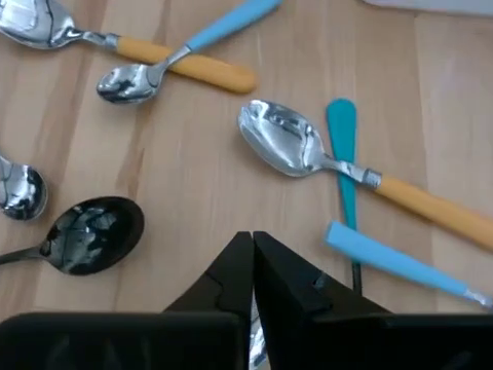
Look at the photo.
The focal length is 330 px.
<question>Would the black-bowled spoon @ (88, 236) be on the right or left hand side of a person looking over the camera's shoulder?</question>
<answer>Left.</answer>
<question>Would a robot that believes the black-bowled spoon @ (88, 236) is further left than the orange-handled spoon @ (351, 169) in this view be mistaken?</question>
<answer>No.</answer>
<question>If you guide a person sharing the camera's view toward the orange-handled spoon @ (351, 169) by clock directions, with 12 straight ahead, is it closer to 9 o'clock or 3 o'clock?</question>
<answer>3 o'clock.</answer>
